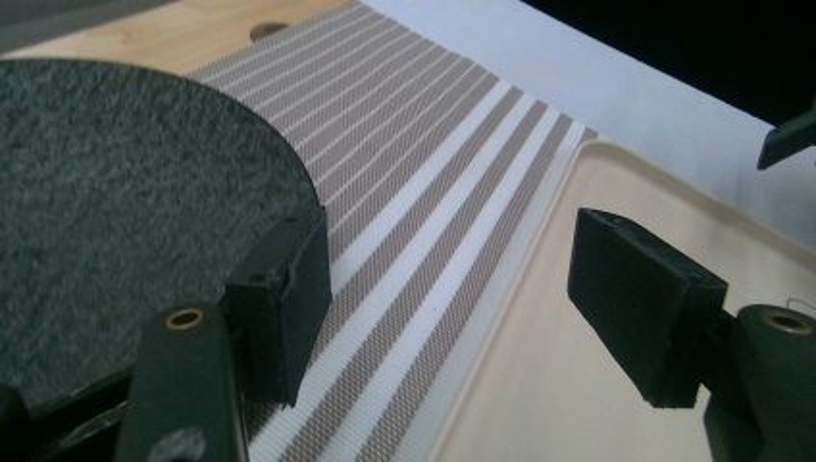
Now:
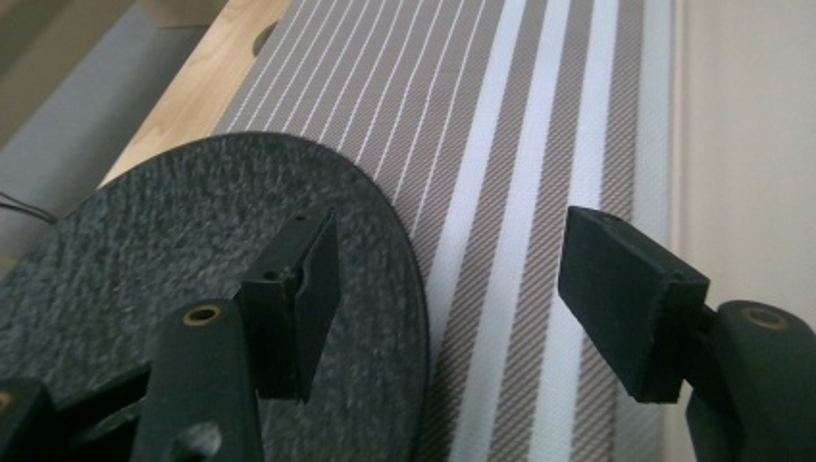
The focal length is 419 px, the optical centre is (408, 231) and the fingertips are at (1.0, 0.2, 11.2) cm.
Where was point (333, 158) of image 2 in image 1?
[291, 155]
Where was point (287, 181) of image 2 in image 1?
[242, 152]
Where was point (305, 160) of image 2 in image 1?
[266, 144]
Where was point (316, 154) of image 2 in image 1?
[278, 146]
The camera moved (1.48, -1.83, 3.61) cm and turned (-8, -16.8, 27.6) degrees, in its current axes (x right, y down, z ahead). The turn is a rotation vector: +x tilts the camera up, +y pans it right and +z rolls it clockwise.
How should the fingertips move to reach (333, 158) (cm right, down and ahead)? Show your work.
Same point in image 1: (291, 155)
Lens distortion: small
Without the rotation = (291, 155) rotated by (8, 16.8, -27.6) degrees = (376, 133)
Disparity in x = 376 - 333 = 43 px
Pixels from centre = 376 - 408 = -32 px
Depth = (focal length * move right - pixels from centre * move ahead) / disparity = (419 * 1.48 - (-32) * 3.61) / 43 = (620.12 - (-115.52)) / 43 = 735.64 / 43 = 17.1 cm
Right of the camera = (x - centre x) * depth / focal length = (333 - 408) * 17.1 / 419 = -3.1 cm
Down from the camera = (y - centre y) * depth / focal length = (158 - 231) * 17.1 / 419 = -3.0 cm
From the fingertips = (right, down, depth) - fingertips = (-3.1, -3.0, 17.1) - (1.0, 0.2, 11.2) = (-4.1, -3.2, 5.9) cm
If I closed now, would that point be between the fingertips? no
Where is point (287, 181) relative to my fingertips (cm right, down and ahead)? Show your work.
Same point in image 1: (242, 152)
Lens distortion: small
Without the rotation = (242, 152) rotated by (8, 16.8, -27.6) degrees = (337, 154)
Disparity in x = 337 - 287 = 50 px
Pixels from centre = 337 - 408 = -71 px
Depth = (focal length * move right - pixels from centre * move ahead) / disparity = (419 * 1.48 - (-71) * 3.61) / 50 = (620.12 - (-256.31)) / 50 = 876.43 / 50 = 17.5 cm
Right of the camera = (x - centre x) * depth / focal length = (287 - 408) * 17.5 / 419 = -5.1 cm
Down from the camera = (y - centre y) * depth / focal length = (181 - 231) * 17.5 / 419 = -2.1 cm
From the fingertips = (right, down, depth) - fingertips = (-5.1, -2.1, 17.5) - (1.0, 0.2, 11.2) = (-6.1, -2.3, 6.3) cm
If I closed now, would that point be between the fingertips? no
